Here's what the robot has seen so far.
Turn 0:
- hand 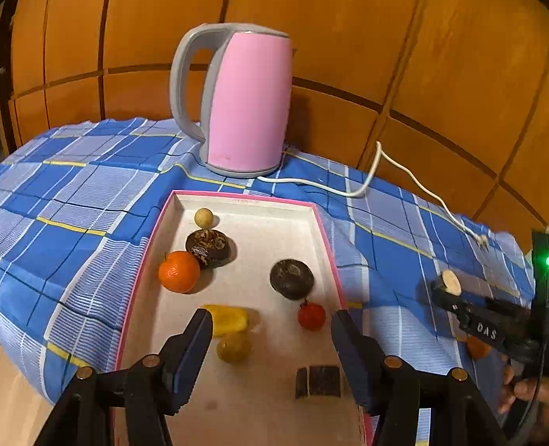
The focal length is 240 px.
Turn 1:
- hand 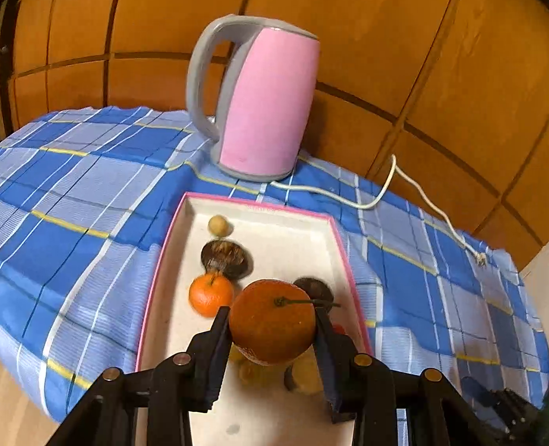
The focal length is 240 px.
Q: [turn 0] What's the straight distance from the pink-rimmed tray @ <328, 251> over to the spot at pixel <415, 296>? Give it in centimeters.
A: Approx. 14.9 cm.
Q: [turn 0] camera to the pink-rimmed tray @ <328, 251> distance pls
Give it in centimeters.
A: Approx. 25.9 cm.
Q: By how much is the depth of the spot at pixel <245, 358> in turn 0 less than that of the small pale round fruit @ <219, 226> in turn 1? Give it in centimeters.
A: 8.1 cm.
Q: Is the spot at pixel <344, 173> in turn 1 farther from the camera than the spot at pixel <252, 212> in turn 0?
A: Yes.
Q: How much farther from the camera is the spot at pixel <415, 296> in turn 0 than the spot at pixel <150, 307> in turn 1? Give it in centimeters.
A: 11.6 cm.
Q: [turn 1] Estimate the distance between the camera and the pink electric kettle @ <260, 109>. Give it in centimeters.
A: Approx. 29.7 cm.
